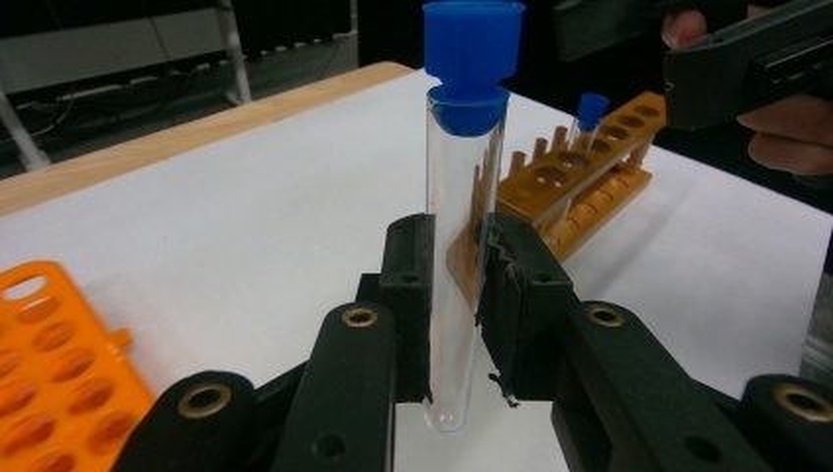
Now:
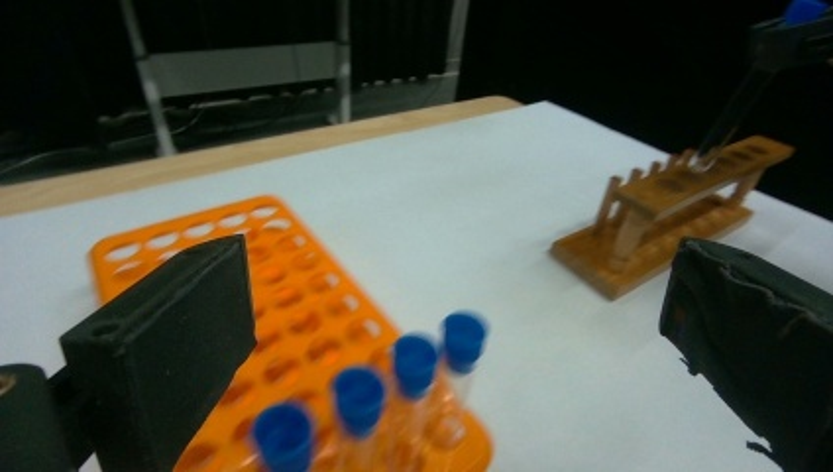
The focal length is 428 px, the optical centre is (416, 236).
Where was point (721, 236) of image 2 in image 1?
[620, 210]
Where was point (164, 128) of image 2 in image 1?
[21, 131]
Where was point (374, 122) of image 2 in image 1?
[236, 113]
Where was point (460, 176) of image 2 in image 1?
[332, 174]
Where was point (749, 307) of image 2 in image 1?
on the gripper
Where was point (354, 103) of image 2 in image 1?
[252, 76]
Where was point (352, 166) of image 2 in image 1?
[197, 180]
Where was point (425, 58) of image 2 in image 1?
[327, 15]
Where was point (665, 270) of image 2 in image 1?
[562, 262]
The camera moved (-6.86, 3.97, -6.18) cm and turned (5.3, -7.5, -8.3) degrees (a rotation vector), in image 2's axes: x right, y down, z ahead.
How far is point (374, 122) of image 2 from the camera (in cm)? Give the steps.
Match in image 1: (236, 113)
Lens distortion: small
Without the rotation = (236, 113) rotated by (-5.3, 7.5, 8.3) degrees = (317, 140)
Parallax in x = 317 - 374 = -57 px
Pixels from centre = 317 - 416 = -99 px
Depth = (focal length * move right - pixels from centre * move ahead) / parallax = (428 * (-6.86) - (-99) * (-6.18)) / (-57) = (-2936.08 - 611.82) / (-57) = -3547.9 / (-57) = 62.2 cm
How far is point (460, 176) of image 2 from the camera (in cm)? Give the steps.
Match in image 1: (332, 174)
Lens distortion: small
Without the rotation = (332, 174) rotated by (-5.3, 7.5, 8.3) degrees = (396, 207)
Parallax in x = 396 - 460 = -64 px
Pixels from centre = 396 - 416 = -20 px
Depth = (focal length * move right - pixels from centre * move ahead) / parallax = (428 * (-6.86) - (-20) * (-6.18)) / (-64) = (-2936.08 - 123.6) / (-64) = -3059.68 / (-64) = 47.8 cm
